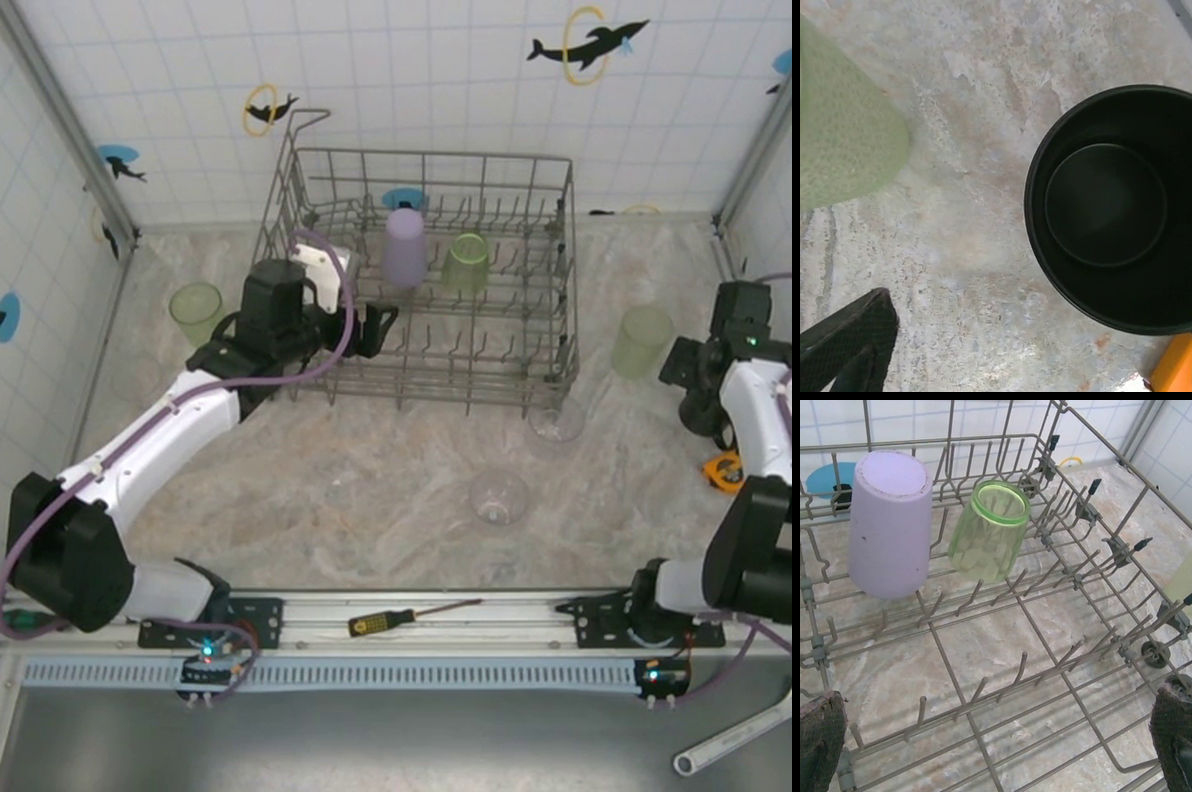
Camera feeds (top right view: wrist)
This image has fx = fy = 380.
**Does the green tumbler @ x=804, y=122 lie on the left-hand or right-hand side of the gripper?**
Left, as far as I can tell.

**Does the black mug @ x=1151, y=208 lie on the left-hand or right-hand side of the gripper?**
Right, as far as I can tell.

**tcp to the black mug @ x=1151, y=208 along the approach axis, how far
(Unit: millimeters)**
Estimated 111mm.

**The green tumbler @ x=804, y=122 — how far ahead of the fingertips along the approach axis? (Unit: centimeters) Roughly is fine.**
3cm more.

